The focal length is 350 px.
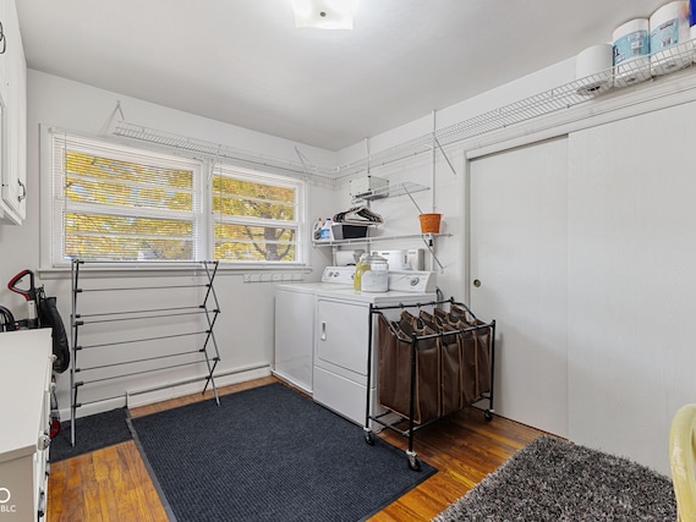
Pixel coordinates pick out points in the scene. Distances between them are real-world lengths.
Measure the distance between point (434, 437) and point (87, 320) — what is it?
2.51m

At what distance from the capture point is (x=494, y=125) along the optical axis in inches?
97.1

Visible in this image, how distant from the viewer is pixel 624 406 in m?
1.90

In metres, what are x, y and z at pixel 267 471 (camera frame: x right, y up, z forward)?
(-0.43, -1.12, 1.86)

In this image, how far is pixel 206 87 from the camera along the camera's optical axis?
2497 millimetres

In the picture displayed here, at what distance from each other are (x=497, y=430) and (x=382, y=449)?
2.65 feet

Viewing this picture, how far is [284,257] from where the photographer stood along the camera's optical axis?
361cm

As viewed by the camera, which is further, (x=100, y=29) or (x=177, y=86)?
(x=177, y=86)

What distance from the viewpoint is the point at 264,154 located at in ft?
11.0

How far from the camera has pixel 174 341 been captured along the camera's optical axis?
2.87 metres

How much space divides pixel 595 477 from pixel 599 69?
208cm

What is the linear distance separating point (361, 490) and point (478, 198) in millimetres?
2053

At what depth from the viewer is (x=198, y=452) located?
6.68ft

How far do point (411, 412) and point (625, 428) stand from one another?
117 centimetres

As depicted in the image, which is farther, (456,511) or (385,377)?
(385,377)

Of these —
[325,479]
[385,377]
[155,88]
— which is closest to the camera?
[325,479]

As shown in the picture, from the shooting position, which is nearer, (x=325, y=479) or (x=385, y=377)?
(x=325, y=479)

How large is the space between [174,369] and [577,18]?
3.53 meters

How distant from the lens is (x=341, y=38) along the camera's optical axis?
194 cm

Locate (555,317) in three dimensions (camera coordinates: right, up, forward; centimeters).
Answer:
(133, -36, 222)

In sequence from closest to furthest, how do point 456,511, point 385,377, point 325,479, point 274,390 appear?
point 456,511
point 325,479
point 385,377
point 274,390

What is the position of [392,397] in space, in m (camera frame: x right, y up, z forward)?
(0.27, -0.82, 2.10)

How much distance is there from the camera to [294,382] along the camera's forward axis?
3.04 m
